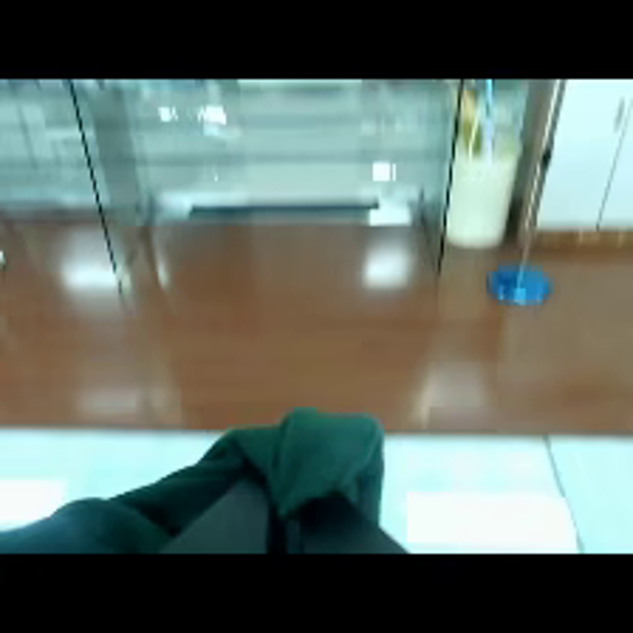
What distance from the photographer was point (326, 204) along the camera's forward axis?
1.44 m

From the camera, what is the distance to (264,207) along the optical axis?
146.6cm
